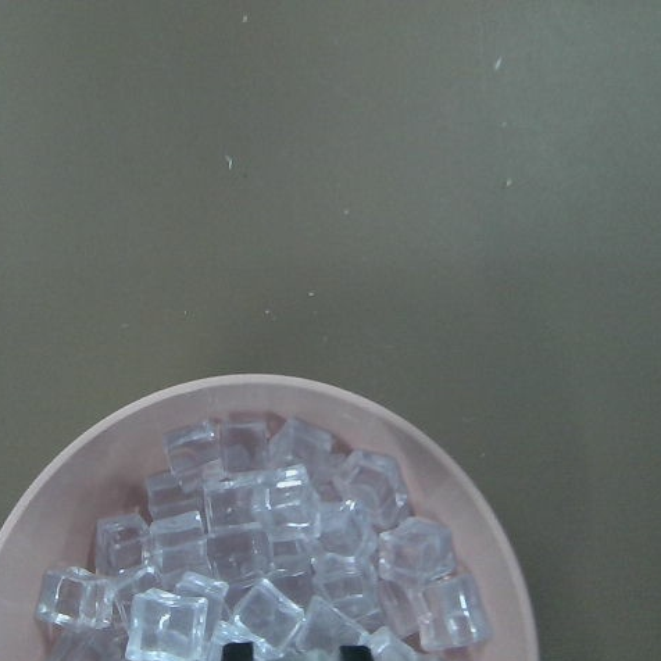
Which way should the camera pan to push the ice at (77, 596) out of the frame as quickly as possible: left or right? Right
Would the ice appear on the left or right if this photo were shown mirrored? Right
